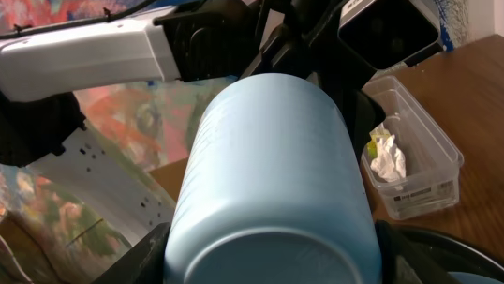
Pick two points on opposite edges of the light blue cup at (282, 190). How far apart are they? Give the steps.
Actual size ≈ 5.7 cm
Opposite edges: (181, 190), (363, 190)
Size in the image = 363 − 181 = 182 px
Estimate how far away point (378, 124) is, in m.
0.221
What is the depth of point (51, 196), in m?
1.275
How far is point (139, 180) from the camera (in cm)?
43.0
